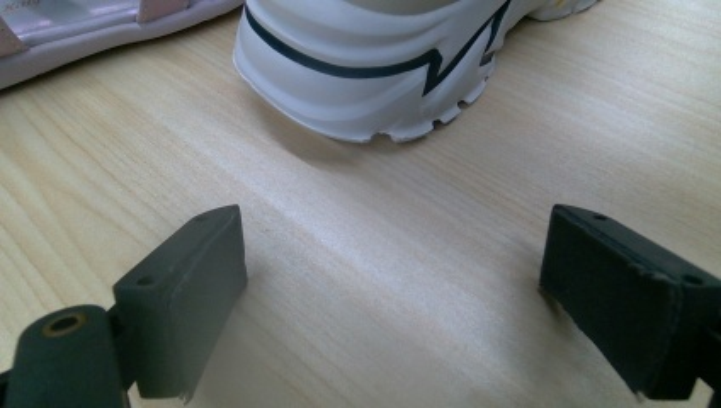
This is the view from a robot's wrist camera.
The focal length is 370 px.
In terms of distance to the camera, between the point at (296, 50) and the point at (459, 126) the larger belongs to the point at (459, 126).
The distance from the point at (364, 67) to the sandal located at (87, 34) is 4.4 inches.
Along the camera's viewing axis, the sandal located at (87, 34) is 5.3 inches out.
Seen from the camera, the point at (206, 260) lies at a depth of 2.8 inches.
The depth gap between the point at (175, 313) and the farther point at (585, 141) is 2.4 inches.
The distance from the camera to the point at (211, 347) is 2.9 inches.
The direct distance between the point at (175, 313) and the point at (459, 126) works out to 4.0 inches.
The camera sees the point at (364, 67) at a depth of 3.9 inches.
